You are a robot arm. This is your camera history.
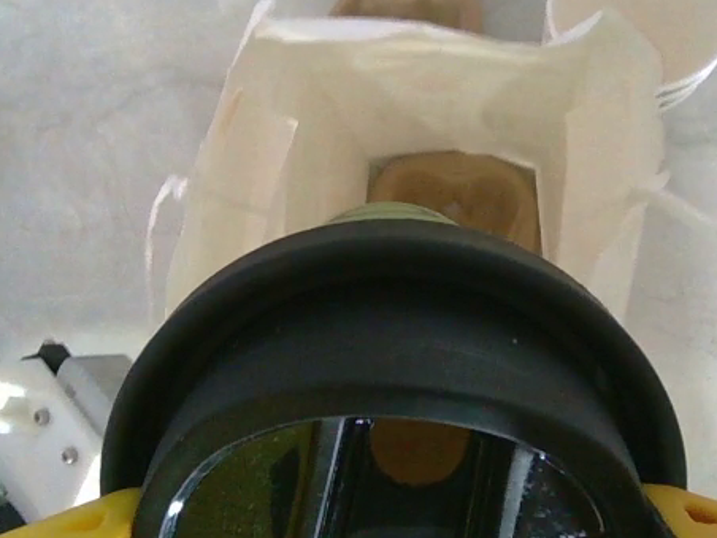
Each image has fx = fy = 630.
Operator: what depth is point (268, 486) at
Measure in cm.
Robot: 8.0 cm
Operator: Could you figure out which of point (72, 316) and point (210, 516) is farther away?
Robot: Point (72, 316)
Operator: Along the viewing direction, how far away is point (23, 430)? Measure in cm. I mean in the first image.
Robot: 21.7 cm
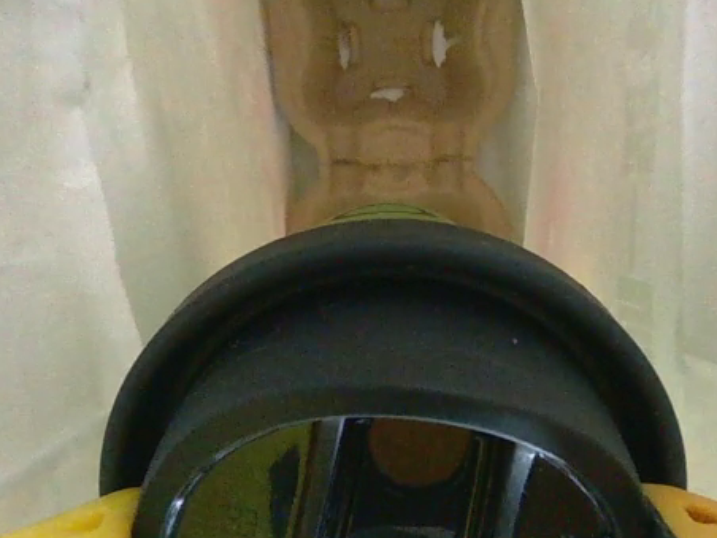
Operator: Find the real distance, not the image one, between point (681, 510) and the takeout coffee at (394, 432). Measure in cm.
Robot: 3.9 cm
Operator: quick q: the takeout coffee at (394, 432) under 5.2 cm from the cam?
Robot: No
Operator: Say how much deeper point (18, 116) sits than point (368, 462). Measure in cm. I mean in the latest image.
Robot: 25.7 cm
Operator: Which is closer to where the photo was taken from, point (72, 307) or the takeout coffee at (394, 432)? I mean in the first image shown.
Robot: The takeout coffee at (394, 432)
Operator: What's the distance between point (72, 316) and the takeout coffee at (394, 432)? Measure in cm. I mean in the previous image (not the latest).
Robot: 47.8 cm
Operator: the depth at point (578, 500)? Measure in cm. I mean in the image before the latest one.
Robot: 7.7 cm
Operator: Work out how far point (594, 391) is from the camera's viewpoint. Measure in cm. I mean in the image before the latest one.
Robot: 8.7 cm
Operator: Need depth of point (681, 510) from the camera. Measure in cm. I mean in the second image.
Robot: 7.8 cm
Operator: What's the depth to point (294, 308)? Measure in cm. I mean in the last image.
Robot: 8.6 cm
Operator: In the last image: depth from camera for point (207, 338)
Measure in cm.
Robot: 9.0 cm
